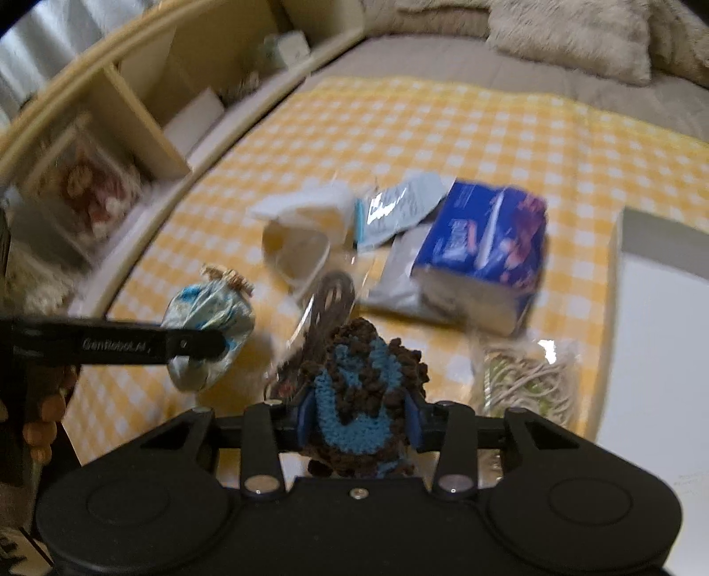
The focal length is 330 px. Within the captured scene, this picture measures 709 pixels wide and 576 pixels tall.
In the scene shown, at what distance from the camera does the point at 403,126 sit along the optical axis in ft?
1.32

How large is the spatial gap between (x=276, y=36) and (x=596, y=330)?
2.827ft

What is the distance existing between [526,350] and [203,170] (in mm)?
518

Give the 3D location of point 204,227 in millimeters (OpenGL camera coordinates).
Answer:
(-203, 105, -388)

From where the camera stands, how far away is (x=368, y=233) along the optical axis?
30.4 cm

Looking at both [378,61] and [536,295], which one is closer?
[536,295]

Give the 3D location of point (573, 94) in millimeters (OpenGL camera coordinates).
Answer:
(339, 340, -362)

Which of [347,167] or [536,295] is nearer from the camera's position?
[536,295]

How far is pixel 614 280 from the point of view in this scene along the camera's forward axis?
0.19 meters

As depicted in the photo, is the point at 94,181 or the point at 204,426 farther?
the point at 94,181

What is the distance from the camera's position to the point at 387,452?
11.2 cm

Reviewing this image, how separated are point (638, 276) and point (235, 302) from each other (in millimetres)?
320

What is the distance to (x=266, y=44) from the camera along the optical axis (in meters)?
0.58

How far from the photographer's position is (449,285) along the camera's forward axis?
0.699 ft

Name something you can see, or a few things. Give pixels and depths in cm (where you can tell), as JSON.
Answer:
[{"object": "grey pouch", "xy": [399, 275], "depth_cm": 25.8}, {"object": "white pack", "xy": [301, 231], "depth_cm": 25.7}, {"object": "wooden shelf", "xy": [133, 120], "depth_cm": 34.7}, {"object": "blue tissue pack", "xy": [483, 248], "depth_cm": 20.2}, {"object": "white box", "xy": [656, 337]}]

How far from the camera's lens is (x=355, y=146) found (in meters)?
0.40

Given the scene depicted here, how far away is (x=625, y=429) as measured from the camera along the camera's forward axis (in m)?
0.16

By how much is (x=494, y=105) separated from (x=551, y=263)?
291 millimetres
